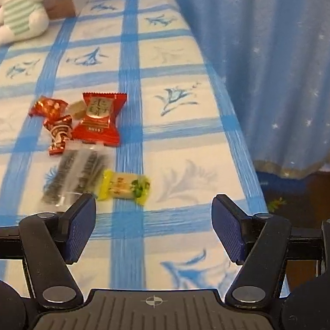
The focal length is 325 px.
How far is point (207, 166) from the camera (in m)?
0.309
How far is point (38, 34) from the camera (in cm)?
55.8
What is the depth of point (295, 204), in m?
1.110
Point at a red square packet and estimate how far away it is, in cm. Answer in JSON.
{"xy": [98, 119], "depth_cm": 34.0}
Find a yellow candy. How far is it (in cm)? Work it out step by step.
Location: (123, 187)
Endpoints: (97, 184), (149, 192)
Apparent size = √((149 - 97)² + (192 - 184)²) = 53 px
Actual size ≈ 4.9 cm
Depth = focal length × actual size / apparent size = 325 × 4.9 / 53 = 30.0 cm
